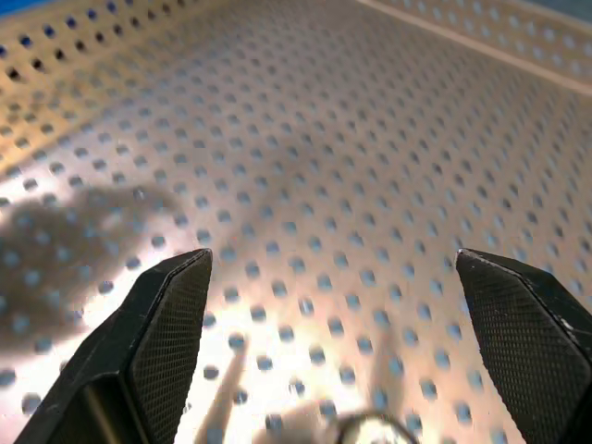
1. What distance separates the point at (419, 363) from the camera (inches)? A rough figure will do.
6 inches
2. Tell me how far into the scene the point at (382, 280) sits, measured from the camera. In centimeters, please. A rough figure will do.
17 centimeters
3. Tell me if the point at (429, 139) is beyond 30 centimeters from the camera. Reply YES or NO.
NO
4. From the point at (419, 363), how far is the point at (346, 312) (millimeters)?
37 millimeters
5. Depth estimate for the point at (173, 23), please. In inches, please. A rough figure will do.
11 inches
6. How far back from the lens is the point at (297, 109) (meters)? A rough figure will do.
0.24 meters
